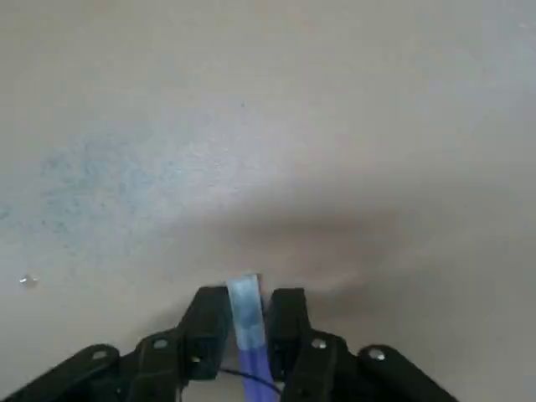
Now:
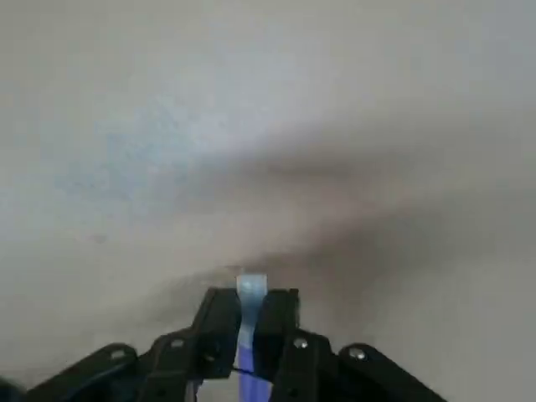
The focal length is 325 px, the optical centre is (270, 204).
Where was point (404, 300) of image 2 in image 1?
[403, 346]
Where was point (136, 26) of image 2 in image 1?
[83, 43]
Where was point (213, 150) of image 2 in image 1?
[166, 172]
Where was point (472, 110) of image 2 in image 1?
[455, 117]
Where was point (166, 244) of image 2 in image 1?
[111, 287]
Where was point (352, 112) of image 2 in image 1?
[322, 124]
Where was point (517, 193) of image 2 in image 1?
[520, 207]
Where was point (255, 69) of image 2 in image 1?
[212, 82]
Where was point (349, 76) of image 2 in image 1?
[316, 86]
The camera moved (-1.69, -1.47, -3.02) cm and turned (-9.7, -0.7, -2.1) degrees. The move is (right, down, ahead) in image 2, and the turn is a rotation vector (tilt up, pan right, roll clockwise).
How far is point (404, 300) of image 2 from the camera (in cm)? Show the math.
Match in image 1: (403, 346)
Lens distortion: small
Without the rotation = (403, 346) rotated by (9.7, 0.7, 2.1) degrees = (396, 289)
Disparity in y = 289 - 300 = -11 px
Pixels from centre = 289 - 204 = 85 px
Depth = (focal length * move down - pixels from centre * move ahead) / disparity = (325 * (-1.47) - 85 * (-3.02)) / (-11) = (-477.75 - (-256.7)) / (-11) = -221.05 / (-11) = 20.1 cm
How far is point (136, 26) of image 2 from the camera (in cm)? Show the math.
Match in image 1: (83, 43)
Lens distortion: small
Without the rotation = (83, 43) rotated by (9.7, 0.7, 2.1) degrees = (76, -39)
Disparity in y = -39 - 26 = -65 px
Pixels from centre = -39 - 204 = -243 px
Depth = (focal length * move down - pixels from centre * move ahead) / disparity = (325 * (-1.47) - (-243) * (-3.02)) / (-65) = (-477.75 - 733.86) / (-65) = -1211.61 / (-65) = 18.6 cm
